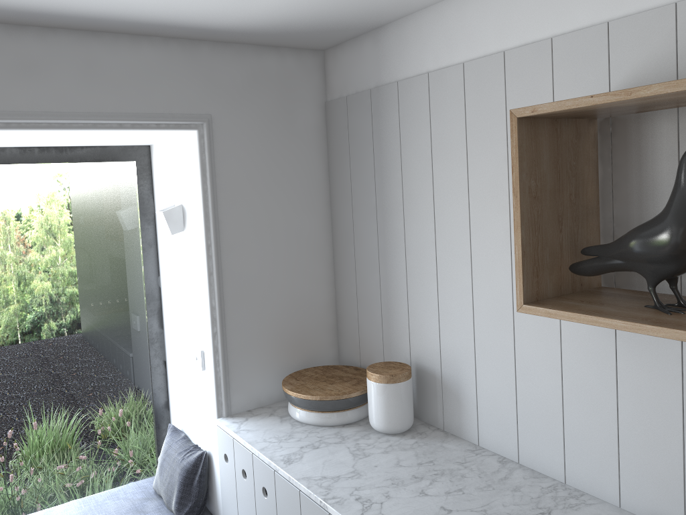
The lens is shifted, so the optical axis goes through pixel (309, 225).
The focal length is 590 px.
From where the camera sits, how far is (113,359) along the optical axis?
260cm

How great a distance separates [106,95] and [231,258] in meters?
0.73

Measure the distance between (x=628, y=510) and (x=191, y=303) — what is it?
1602mm

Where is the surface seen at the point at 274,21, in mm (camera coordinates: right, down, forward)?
(-117, -679, 1967)

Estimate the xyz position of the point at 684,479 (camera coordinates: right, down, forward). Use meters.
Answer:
(0.85, 0.57, 1.34)

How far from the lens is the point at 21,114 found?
185 cm

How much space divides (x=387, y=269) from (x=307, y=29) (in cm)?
91

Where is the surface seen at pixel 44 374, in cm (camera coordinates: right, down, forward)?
(-110, 62, 246)

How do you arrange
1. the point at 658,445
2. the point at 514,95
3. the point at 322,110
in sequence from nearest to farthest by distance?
the point at 658,445
the point at 514,95
the point at 322,110

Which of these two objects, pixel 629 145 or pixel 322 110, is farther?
pixel 322 110

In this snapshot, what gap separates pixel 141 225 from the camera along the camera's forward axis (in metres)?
2.65

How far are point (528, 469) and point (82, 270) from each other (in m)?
1.87

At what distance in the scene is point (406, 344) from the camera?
212 centimetres

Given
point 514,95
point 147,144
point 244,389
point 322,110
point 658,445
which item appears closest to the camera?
point 658,445

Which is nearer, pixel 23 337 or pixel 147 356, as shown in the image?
pixel 23 337

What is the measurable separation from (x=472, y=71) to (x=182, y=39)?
103cm

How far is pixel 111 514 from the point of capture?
93.3 inches

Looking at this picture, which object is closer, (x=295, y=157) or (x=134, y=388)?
(x=295, y=157)

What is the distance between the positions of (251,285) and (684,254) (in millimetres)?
1503

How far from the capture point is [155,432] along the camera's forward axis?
271 cm

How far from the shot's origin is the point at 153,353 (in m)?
2.69

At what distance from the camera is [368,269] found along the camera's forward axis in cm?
228

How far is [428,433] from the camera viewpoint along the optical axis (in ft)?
6.50
